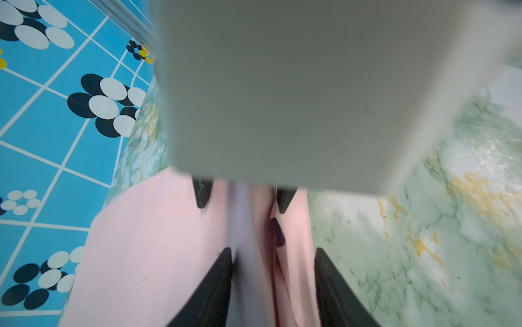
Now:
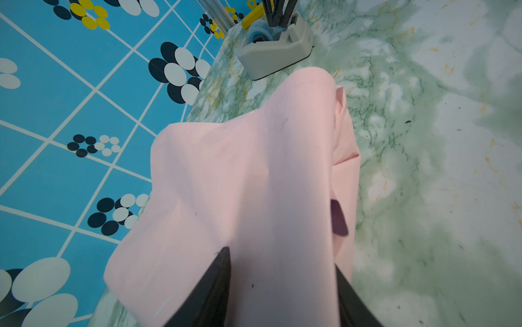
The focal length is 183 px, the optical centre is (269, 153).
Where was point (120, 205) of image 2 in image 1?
[48, 268]
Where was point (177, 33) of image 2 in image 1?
[101, 63]
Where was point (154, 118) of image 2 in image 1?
[82, 159]
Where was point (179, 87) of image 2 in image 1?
[111, 120]
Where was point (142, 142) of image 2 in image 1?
[69, 188]
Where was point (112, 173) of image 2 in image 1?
[32, 232]
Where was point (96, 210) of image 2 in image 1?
[13, 282]
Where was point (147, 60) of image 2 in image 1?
[64, 96]
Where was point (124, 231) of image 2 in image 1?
[60, 296]
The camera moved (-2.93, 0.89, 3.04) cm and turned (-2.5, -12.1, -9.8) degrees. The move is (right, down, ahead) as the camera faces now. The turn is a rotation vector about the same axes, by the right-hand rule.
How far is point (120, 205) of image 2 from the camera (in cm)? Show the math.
In image 1: (48, 268)
Lens distortion: small, but non-square pixels can throw off triangulation
Depth by eye ~ 36.0 cm
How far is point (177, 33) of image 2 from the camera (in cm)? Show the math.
In image 1: (101, 63)
Lens distortion: small, but non-square pixels can throw off triangulation
Depth by eye ~ 48.9 cm
